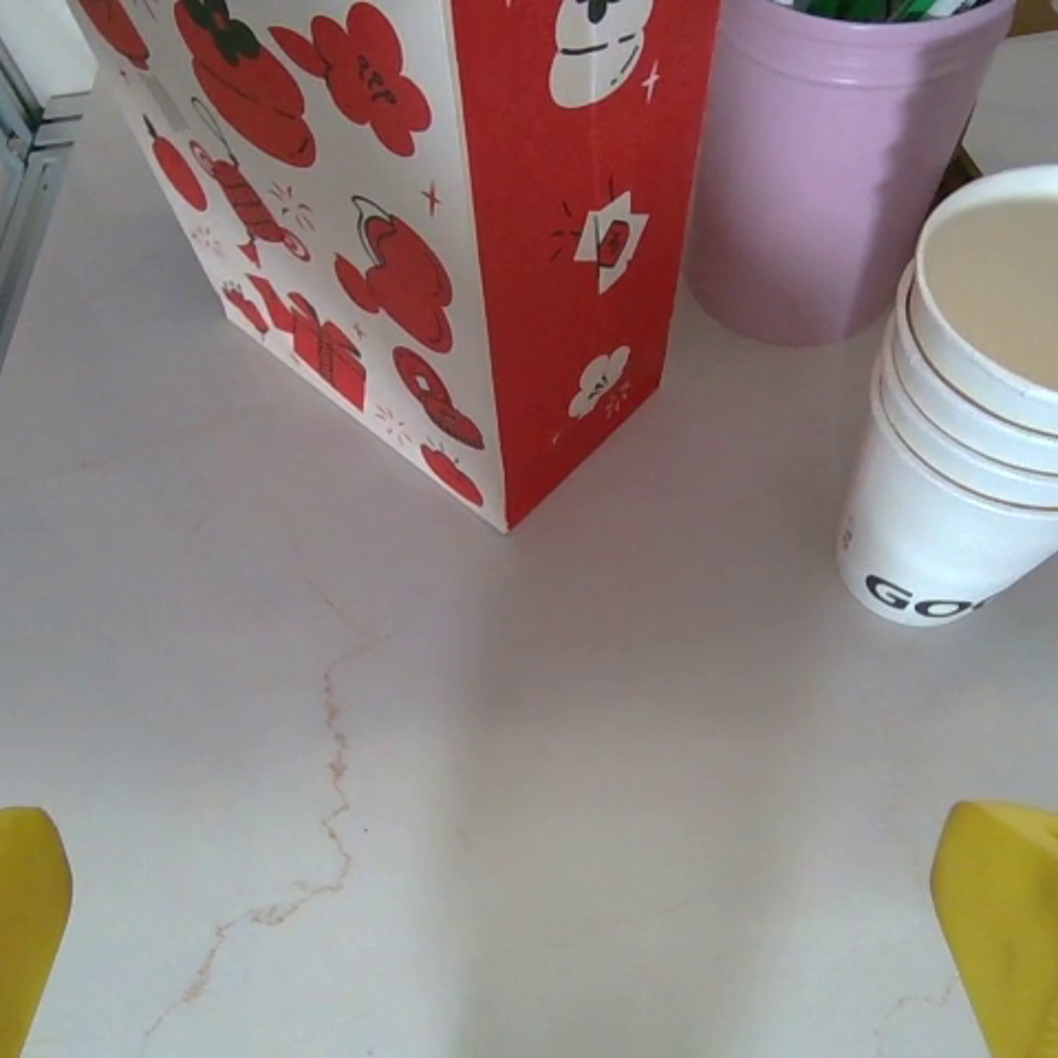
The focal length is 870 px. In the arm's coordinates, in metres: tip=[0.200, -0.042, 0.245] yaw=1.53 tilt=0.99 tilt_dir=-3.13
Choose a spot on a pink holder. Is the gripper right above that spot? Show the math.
Pink holder: pixel (825, 175)
Where the gripper would land: (556, 982)
Gap right in the picture ~ 0.121 m
Gap up in the picture ~ 0.276 m
Picture right, in the arm's axes = (cos(yaw), sin(yaw)) = (cos(1.53), sin(1.53)) = (0.041, 0.999)
Picture up, in the arm's axes = (-sin(yaw), cos(yaw)) = (-0.999, 0.041)
Move = gap right * picture right + gap up * picture up = 0.121 * (0.041, 0.999) + 0.276 * (-0.999, 0.041) = (-0.271, 0.132) m
Target = tip + move = (0.200, -0.042) + (-0.271, 0.132) = (-0.071, 0.090) m
Length of the move = sqrt((-0.271)**2 + 0.132**2) = 0.301 m
Lined up (within 0.02 m)? 0.301 >= 0.02, so no
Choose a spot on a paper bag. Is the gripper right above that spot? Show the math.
Paper bag: pixel (439, 221)
Where the gripper would land: (556, 982)
Gap right in the picture ~ -0.020 m
Gap up in the picture ~ 0.183 m
Picture right, in the arm's axes = (cos(yaw), sin(yaw)) = (cos(1.53), sin(1.53)) = (0.041, 0.999)
Picture up, in the arm's axes = (-sin(yaw), cos(yaw)) = (-0.999, 0.041)
Move = gap right * picture right + gap up * picture up = -0.020 * (0.041, 0.999) + 0.183 * (-0.999, 0.041) = (-0.184, -0.012) m
Target = tip + move = (0.200, -0.042) + (-0.184, -0.012) = (0.016, -0.054) m
Length of the move = sqrt((-0.184)**2 + (-0.012)**2) = 0.184 m
Lined up (within 0.02 m)? 0.184 >= 0.02, so no
